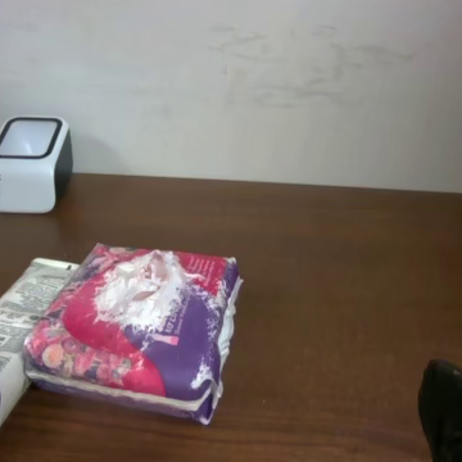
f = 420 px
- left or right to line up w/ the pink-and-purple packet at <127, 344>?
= left
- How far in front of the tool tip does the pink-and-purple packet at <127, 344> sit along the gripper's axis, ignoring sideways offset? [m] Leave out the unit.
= 0.13
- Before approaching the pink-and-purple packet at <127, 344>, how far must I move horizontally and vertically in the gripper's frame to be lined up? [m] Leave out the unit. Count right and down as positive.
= [-0.05, 0.10]
